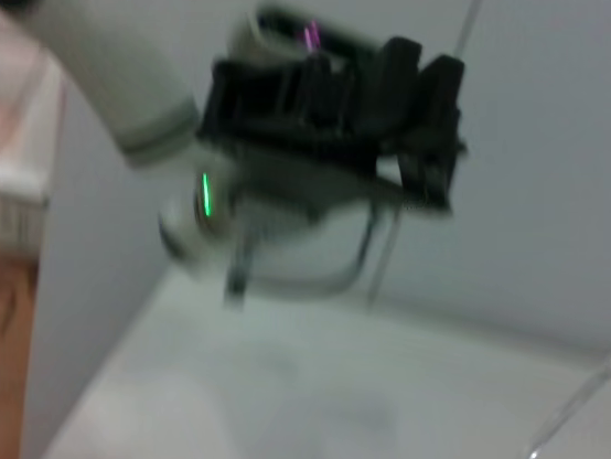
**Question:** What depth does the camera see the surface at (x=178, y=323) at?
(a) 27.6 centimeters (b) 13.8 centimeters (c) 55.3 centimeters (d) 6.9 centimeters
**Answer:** (c) 55.3 centimeters

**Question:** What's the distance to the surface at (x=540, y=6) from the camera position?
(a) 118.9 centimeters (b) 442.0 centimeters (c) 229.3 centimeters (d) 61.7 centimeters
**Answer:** (d) 61.7 centimeters

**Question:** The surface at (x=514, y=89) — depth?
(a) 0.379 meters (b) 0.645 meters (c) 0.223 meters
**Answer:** (b) 0.645 meters

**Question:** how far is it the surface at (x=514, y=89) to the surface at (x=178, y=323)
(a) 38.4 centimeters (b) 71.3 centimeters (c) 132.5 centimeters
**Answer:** (a) 38.4 centimeters

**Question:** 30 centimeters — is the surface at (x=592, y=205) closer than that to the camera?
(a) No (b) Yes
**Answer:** (a) No

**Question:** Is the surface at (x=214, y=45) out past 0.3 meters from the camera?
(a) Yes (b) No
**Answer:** (a) Yes

